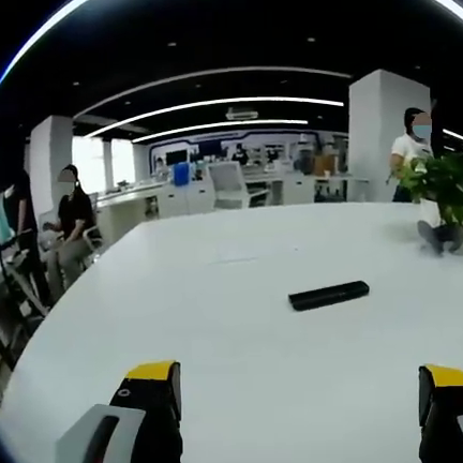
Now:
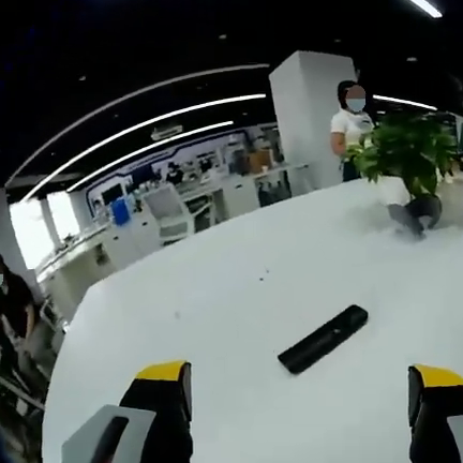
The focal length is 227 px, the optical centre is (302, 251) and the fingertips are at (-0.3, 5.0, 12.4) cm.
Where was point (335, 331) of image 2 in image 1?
[341, 293]
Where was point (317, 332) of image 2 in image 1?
[326, 289]
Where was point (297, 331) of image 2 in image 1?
[310, 286]
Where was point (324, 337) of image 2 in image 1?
[330, 294]
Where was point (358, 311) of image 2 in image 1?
[363, 285]
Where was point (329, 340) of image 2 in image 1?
[333, 297]
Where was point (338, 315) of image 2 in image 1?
[346, 283]
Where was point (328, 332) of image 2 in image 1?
[334, 292]
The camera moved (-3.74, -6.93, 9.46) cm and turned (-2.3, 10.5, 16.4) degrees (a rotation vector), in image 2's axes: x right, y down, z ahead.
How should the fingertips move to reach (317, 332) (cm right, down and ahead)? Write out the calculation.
In image 1: (326, 289)
Lens distortion: small
Without the rotation = (326, 289) rotated by (2.3, -10.5, -16.4) degrees = (293, 277)
Parallax in y = 277 - 332 = -55 px
Pixels from centre = 277 - 251 = 26 px
Depth = (focal length * move down - pixels from centre * move ahead) / parallax = (227 * (-6.93) - 26 * 9.46) / (-55) = (-1573.11 - 245.96) / (-55) = -1819.07 / (-55) = 33.1 cm
Right of the camera ≈ 2.3 cm
Down from the camera ≈ 12.4 cm
Offset = (right, down, depth) - fingertips = (2.3, 12.4, 33.1) - (-0.3, 5.0, 12.4) = (2.6, 7.4, 20.7) cm
Between the fingers? no
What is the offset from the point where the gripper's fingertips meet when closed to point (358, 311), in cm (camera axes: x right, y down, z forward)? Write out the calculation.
In image 1: (363, 285)
Lens distortion: small
Without the rotation = (363, 285) rotated by (2.3, -10.5, -16.4) degrees = (326, 263)
Parallax in y = 263 - 311 = -48 px
Pixels from centre = 263 - 251 = 12 px
Depth = (focal length * move down - pixels from centre * move ahead) / parallax = (227 * (-6.93) - 12 * 9.46) / (-48) = (-1573.11 - 113.52) / (-48) = -1686.63 / (-48) = 35.1 cm
Right of the camera ≈ 9.0 cm
Down from the camera ≈ 9.6 cm
Offset = (right, down, depth) - fingertips = (9.0, 9.6, 35.1) - (-0.3, 5.0, 12.4) = (9.3, 4.6, 22.7) cm
Between the fingers? no
